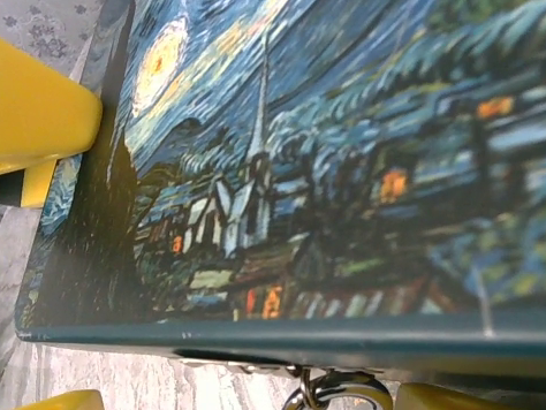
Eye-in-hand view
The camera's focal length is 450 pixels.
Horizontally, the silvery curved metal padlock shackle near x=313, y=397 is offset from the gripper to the right.
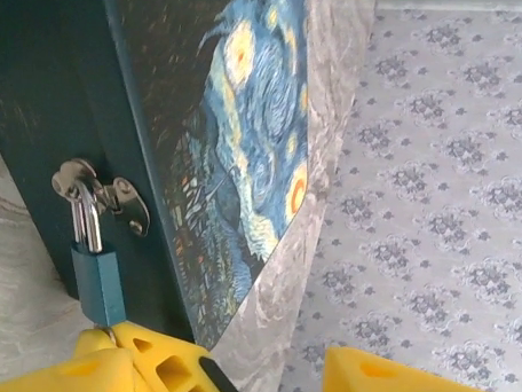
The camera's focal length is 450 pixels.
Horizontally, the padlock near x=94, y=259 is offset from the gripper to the left.
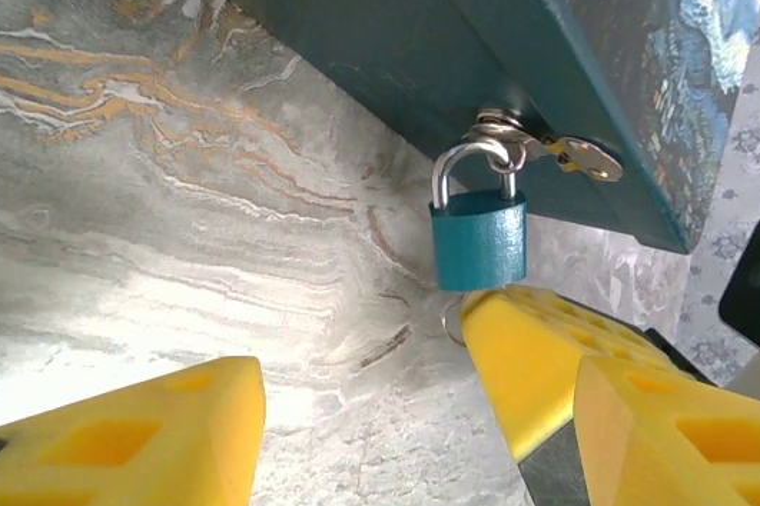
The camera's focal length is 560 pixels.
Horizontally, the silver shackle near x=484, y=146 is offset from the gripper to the right.
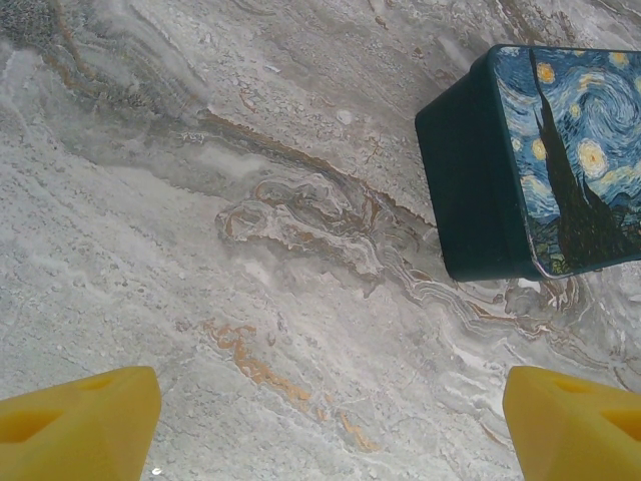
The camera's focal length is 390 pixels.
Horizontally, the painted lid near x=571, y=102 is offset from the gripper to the right.
